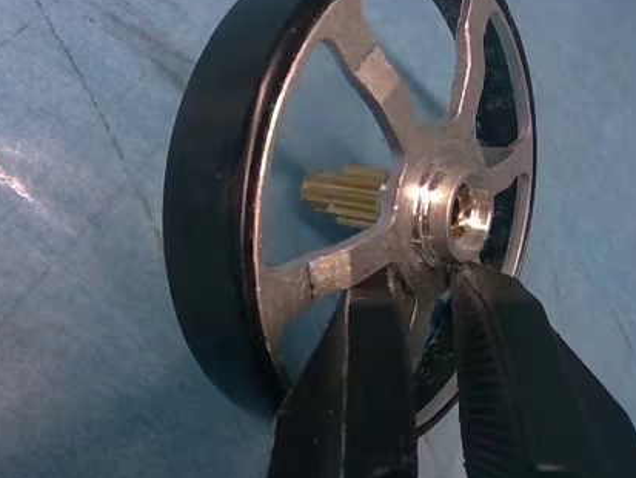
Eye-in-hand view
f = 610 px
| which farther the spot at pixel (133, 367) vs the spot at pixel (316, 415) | The spot at pixel (133, 367) |
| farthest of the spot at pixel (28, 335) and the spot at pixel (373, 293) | The spot at pixel (28, 335) |
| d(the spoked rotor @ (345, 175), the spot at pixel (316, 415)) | 5.6 centimetres |
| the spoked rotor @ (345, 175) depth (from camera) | 11.3 centimetres |
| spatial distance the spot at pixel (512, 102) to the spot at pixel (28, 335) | 10.2 centimetres |
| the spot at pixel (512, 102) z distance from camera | 12.3 centimetres |
